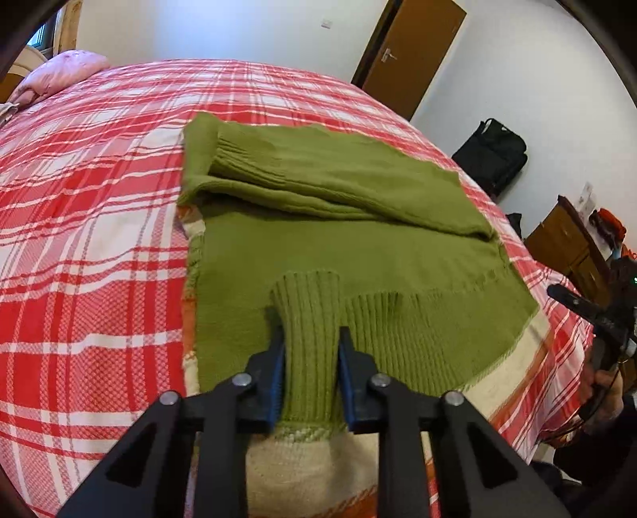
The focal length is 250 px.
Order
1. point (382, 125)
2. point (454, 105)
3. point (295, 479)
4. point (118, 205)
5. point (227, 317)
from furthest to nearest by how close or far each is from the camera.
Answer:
1. point (454, 105)
2. point (382, 125)
3. point (118, 205)
4. point (227, 317)
5. point (295, 479)

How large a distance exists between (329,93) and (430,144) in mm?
333

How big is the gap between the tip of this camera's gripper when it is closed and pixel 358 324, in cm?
3.0

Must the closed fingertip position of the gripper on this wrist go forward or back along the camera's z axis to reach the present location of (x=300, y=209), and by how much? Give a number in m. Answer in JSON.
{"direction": "forward", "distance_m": 0.052}

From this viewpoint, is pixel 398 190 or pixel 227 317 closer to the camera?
pixel 227 317

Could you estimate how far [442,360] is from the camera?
0.141m

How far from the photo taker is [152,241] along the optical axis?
0.135m

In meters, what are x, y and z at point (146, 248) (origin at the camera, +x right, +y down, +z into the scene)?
(-0.107, -0.015, 0.131)

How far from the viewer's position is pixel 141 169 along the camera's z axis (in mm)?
177

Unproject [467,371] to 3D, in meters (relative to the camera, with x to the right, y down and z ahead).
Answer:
(0.116, 0.075, 0.144)

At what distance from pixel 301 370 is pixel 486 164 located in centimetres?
212.9

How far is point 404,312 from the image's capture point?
0.158 metres

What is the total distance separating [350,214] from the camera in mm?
205

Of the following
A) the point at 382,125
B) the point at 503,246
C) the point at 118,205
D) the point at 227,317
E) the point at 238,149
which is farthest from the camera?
the point at 382,125

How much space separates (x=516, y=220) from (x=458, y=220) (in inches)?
69.38

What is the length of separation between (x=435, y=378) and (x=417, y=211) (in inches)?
6.98

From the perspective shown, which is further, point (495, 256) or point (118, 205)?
point (495, 256)

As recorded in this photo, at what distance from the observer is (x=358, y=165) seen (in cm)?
26.0

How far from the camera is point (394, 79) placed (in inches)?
67.94

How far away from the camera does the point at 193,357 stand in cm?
9.7

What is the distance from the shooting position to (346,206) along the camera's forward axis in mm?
204

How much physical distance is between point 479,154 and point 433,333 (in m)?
2.124

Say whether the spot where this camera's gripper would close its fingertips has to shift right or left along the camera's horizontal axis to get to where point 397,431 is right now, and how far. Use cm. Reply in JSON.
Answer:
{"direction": "right", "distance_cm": 2.4}

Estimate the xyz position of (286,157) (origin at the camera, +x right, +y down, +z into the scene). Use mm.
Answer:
(-25, -112, 220)

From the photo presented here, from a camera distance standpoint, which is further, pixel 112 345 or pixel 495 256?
pixel 495 256

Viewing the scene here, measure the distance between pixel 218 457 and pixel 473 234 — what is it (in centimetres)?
35.7

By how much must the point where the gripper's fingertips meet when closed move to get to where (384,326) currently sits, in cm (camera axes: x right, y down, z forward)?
(4.6, -0.1, 1.5)
